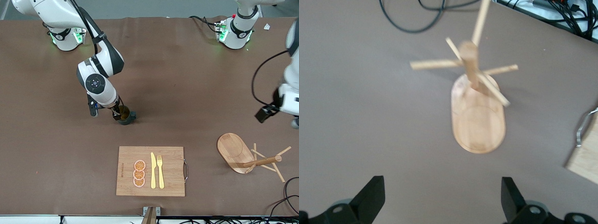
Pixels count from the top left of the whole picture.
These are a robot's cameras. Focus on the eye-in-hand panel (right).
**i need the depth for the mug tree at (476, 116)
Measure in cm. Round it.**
That's 53cm.

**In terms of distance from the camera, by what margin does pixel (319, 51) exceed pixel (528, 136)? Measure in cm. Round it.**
By about 9cm.

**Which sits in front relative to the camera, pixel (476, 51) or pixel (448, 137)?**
The nearer one is pixel (476, 51).

